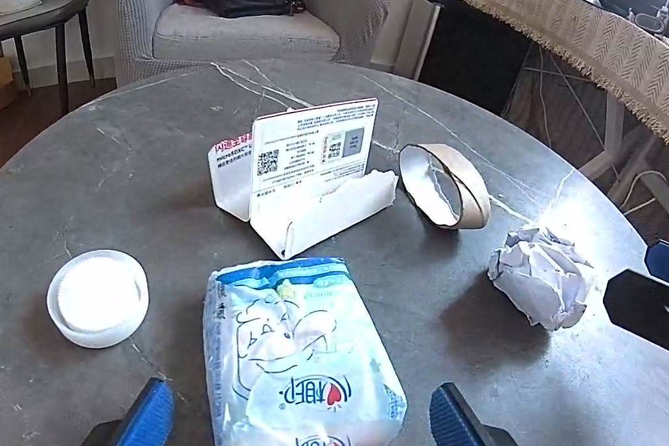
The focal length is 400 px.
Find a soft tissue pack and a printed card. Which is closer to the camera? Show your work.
Soft tissue pack: at (296, 363), depth ~ 11.8 cm
Printed card: at (302, 175), depth ~ 17.9 cm
Depths: 11.8 < 17.9
Closer: soft tissue pack
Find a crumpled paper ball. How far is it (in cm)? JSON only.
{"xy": [542, 279], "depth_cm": 14.7}
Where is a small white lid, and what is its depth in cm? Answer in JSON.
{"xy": [98, 298], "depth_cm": 12.9}
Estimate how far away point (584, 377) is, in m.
0.153
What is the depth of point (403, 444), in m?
0.127
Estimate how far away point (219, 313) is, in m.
0.131
